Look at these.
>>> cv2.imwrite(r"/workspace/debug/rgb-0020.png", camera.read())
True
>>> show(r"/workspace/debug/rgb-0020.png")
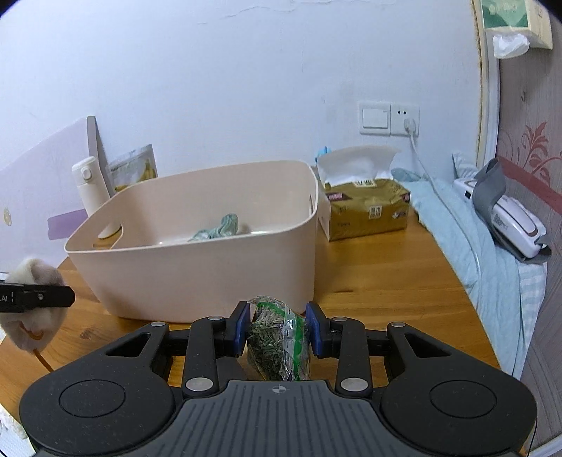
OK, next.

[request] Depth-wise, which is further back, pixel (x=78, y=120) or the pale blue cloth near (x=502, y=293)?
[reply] pixel (x=78, y=120)
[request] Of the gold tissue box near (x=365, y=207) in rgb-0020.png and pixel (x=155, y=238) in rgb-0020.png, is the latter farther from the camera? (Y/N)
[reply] Y
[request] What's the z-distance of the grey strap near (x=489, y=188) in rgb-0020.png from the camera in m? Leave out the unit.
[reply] 0.404
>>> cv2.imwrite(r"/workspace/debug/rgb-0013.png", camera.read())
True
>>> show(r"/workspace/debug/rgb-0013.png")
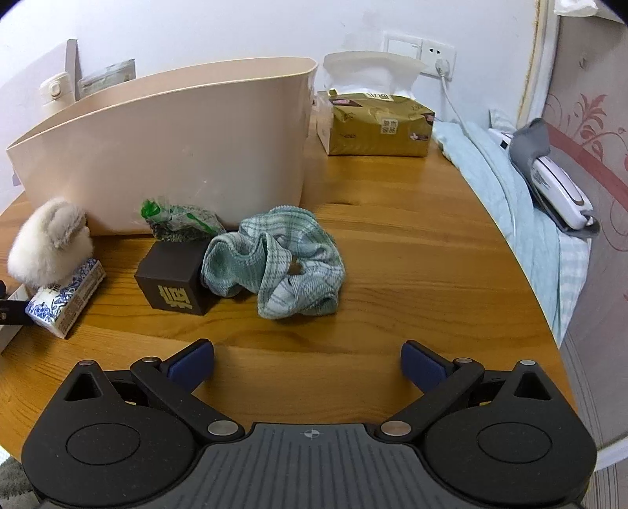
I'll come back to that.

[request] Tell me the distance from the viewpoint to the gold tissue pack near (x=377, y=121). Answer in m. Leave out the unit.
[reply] 0.300
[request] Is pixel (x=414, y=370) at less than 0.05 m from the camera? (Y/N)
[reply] N
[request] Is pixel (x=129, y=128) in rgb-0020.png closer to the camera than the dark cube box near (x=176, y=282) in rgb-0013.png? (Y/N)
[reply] N
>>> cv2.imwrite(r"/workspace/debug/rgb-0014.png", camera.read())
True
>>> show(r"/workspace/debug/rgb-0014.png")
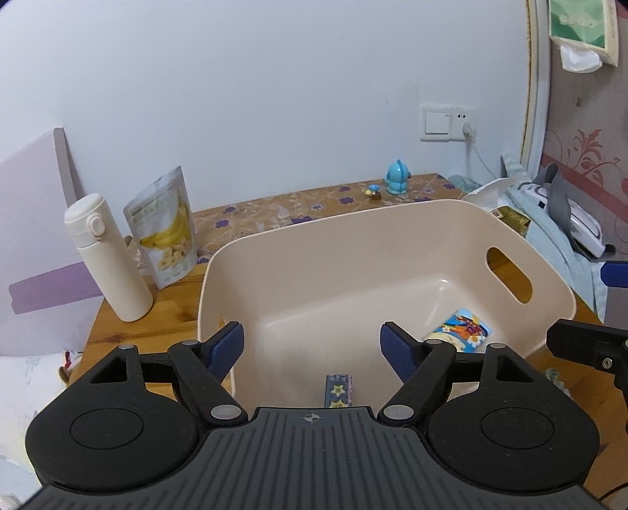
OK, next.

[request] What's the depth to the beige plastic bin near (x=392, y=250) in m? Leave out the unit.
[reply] 0.335
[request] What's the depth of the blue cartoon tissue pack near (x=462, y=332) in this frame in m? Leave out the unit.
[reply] 0.275
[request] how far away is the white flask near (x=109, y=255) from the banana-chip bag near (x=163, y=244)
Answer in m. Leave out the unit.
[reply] 0.097
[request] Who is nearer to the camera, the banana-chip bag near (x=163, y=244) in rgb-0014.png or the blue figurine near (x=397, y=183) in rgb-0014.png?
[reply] banana-chip bag
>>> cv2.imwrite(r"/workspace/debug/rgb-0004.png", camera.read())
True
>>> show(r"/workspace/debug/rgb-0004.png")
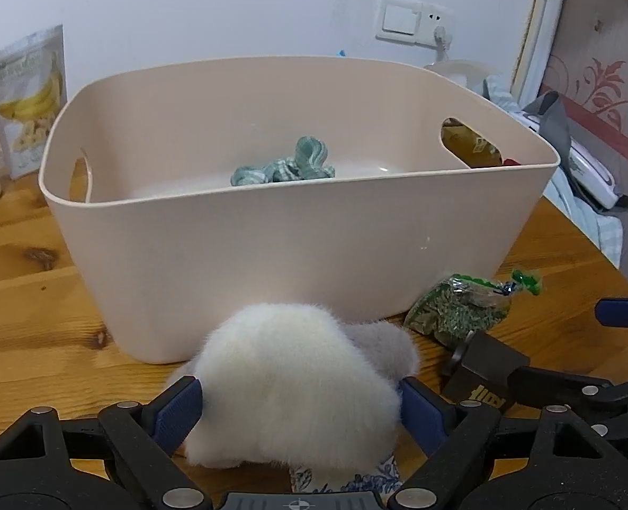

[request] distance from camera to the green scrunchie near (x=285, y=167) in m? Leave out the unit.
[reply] 0.335
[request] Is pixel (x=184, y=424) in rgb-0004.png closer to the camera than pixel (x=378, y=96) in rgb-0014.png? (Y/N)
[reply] Y
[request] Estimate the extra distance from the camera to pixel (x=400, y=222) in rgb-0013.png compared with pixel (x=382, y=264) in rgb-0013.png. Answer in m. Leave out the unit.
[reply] 0.036
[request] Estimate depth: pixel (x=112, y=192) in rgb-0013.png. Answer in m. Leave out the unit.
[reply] 0.178
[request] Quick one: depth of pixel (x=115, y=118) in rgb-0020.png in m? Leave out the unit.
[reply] 0.623
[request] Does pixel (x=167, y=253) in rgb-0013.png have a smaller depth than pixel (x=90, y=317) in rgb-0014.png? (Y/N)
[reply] Y
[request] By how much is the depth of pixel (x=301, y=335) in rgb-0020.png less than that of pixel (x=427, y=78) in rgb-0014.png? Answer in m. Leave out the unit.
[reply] 0.420
